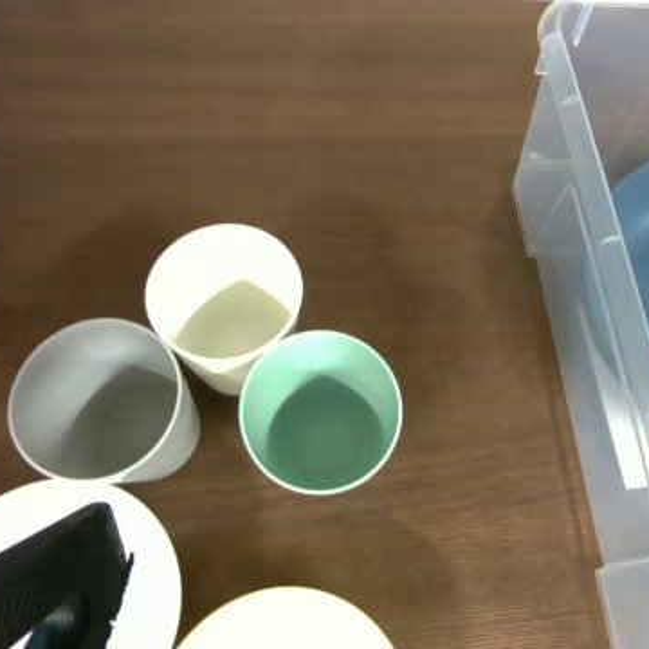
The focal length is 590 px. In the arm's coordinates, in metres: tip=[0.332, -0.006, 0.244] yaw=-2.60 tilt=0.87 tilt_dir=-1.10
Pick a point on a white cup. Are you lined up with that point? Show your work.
White cup: at (224, 280)
Spot straight below the gripper: (368, 565)
Error right in the image ~ -0.091 m
Error up in the image ~ 0.152 m
Image right, in the arm's axes = (cos(yaw), sin(yaw)) = (cos(-2.60), sin(-2.60)) = (-0.857, -0.516)
Image up, in the arm's axes = (-sin(yaw), cos(yaw)) = (0.516, -0.857)
Move = error right * image right + error up * image up = -0.091 * (-0.857, -0.516) + 0.152 * (0.516, -0.857) = (0.156, -0.083) m
New position = tip + move = (0.332, -0.006) + (0.156, -0.083) = (0.488, -0.089) m
Distance to move = sqrt(0.156**2 + (-0.083)**2) = 0.177 m
Lined up (within 0.02 m)? 0.177 >= 0.02, so no
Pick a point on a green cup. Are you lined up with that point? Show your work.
Green cup: at (321, 404)
Spot straight below the gripper: (368, 565)
Error right in the image ~ -0.031 m
Error up in the image ~ 0.089 m
Image right, in the arm's axes = (cos(yaw), sin(yaw)) = (cos(-2.60), sin(-2.60)) = (-0.857, -0.516)
Image up, in the arm's axes = (-sin(yaw), cos(yaw)) = (0.516, -0.857)
Move = error right * image right + error up * image up = -0.031 * (-0.857, -0.516) + 0.089 * (0.516, -0.857) = (0.072, -0.060) m
New position = tip + move = (0.332, -0.006) + (0.072, -0.060) = (0.404, -0.066) m
Distance to move = sqrt(0.072**2 + (-0.060)**2) = 0.094 m
Lined up (within 0.02 m)? 0.094 >= 0.02, so no
